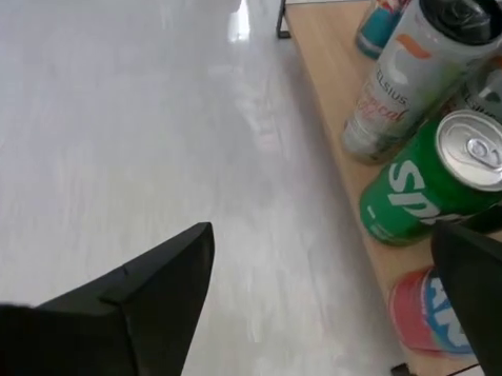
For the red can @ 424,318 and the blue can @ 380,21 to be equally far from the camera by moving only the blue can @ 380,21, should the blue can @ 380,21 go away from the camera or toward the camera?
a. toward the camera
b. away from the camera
a
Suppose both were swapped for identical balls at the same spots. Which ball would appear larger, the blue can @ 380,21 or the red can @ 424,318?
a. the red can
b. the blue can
a
